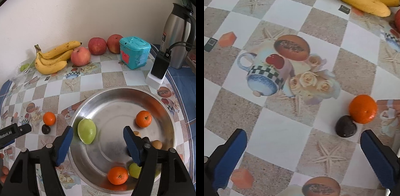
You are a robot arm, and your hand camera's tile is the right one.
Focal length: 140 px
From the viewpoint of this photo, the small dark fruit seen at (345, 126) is 15.7 cm away.
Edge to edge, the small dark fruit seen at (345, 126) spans 2.5 cm.
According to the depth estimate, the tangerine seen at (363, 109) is 15.4 cm from the camera.
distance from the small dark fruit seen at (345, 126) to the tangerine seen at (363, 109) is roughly 2.9 cm
